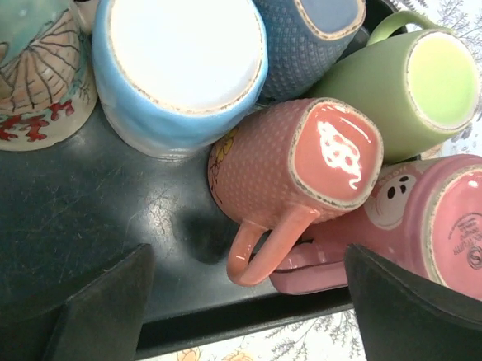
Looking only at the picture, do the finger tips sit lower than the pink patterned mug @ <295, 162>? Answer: Yes.
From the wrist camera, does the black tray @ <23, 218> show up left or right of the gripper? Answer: Left.
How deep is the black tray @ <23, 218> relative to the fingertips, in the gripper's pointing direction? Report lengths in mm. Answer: About 47 mm.
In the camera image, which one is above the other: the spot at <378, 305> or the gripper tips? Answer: The gripper tips.
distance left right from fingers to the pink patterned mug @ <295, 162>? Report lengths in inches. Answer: Right 0.8 in.
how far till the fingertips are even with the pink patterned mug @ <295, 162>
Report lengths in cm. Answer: About 3.6 cm.
